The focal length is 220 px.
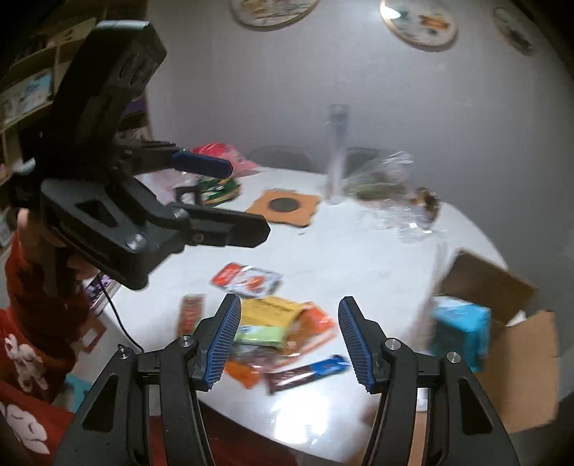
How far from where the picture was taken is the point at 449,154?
34.19 inches

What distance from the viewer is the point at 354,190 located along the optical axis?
664 millimetres

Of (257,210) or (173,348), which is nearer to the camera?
(173,348)

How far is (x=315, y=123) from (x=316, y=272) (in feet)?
3.292

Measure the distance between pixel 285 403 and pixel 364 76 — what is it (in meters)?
1.289

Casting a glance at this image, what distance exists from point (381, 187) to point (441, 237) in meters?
0.225

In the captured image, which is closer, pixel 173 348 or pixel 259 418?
pixel 173 348

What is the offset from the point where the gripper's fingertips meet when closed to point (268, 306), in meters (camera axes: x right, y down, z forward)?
(-0.028, 0.059, 0.203)

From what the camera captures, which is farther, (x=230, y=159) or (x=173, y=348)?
(x=230, y=159)

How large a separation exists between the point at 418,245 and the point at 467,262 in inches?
13.07

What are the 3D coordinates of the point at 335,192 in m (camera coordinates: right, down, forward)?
(0.146, -0.153, 0.630)

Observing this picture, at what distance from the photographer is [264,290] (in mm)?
360

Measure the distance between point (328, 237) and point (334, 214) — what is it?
0.114 m

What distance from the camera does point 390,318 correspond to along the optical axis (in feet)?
1.066

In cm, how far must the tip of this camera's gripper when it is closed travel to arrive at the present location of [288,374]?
17.6

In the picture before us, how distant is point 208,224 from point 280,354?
0.234 metres

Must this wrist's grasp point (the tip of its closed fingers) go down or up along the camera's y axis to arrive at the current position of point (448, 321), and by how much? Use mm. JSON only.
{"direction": "down", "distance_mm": 42}

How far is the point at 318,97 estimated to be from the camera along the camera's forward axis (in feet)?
3.291

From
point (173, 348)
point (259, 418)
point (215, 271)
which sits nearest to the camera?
point (173, 348)

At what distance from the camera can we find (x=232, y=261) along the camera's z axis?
0.450 metres

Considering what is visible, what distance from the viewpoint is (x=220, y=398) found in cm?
22.9

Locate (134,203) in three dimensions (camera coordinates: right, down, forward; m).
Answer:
(-0.061, -0.017, 0.073)

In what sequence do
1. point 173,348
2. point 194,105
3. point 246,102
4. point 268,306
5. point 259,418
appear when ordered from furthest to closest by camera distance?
point 194,105
point 246,102
point 268,306
point 259,418
point 173,348

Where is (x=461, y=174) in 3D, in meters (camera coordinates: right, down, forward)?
(0.969, -0.385, 0.890)

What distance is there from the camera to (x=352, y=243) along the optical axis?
49.0 centimetres

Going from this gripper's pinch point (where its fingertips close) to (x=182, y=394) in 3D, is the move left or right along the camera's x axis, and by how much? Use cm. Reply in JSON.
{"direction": "left", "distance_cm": 3.2}

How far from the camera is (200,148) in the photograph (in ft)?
2.585
